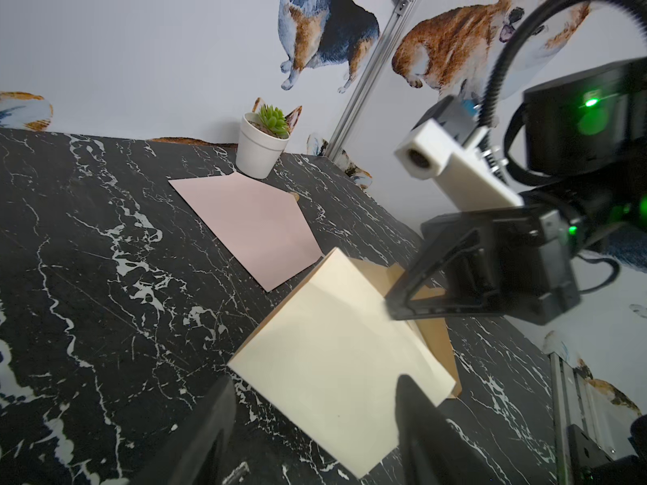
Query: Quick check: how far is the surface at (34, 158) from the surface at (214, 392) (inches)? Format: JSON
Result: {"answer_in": 15.8}
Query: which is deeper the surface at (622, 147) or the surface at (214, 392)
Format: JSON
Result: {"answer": "surface at (622, 147)"}
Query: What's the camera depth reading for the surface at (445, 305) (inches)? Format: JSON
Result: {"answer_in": 7.5}
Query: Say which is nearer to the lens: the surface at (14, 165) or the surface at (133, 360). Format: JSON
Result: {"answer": "surface at (133, 360)"}
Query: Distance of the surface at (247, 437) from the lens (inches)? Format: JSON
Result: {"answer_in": 8.6}
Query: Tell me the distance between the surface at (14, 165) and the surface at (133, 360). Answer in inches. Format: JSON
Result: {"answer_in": 10.1}
